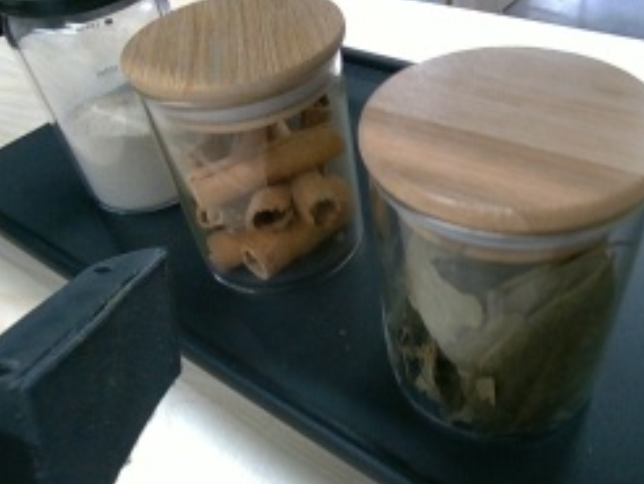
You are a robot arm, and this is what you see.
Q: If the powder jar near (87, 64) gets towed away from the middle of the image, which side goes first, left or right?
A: left
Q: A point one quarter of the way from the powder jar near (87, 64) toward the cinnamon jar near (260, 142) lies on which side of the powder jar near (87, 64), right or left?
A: right
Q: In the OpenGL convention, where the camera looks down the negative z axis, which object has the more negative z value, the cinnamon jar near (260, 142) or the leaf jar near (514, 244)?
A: the cinnamon jar
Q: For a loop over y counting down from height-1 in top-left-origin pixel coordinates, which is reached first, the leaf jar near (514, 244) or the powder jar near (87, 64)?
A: the leaf jar
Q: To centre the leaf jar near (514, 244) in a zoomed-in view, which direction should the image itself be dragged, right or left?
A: left
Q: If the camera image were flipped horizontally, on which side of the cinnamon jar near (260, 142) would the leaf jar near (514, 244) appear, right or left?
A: left
